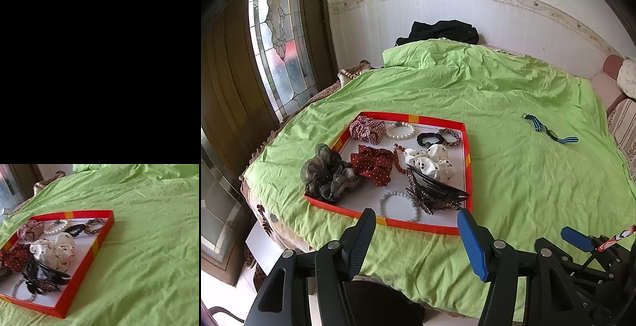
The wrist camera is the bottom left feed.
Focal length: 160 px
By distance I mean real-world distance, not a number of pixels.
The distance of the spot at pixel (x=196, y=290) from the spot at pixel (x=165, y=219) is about 193 millimetres.
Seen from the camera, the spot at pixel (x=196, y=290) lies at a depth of 192 millimetres.
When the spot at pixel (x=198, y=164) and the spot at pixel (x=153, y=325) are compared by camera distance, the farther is the spot at pixel (x=198, y=164).
